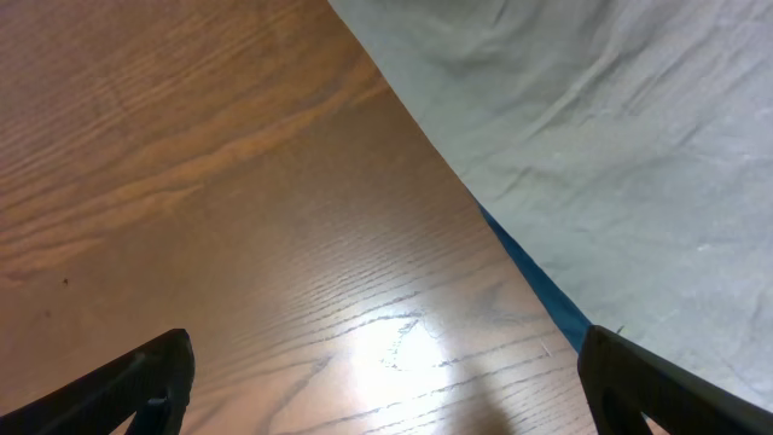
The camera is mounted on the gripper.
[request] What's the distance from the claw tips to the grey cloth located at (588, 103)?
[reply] roughly 27.6 centimeters
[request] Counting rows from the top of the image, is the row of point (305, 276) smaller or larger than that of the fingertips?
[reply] smaller
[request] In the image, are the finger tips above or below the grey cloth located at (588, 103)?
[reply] below
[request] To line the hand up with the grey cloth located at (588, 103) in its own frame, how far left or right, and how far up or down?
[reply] right: 15.2 centimeters, then up: 2.7 centimeters
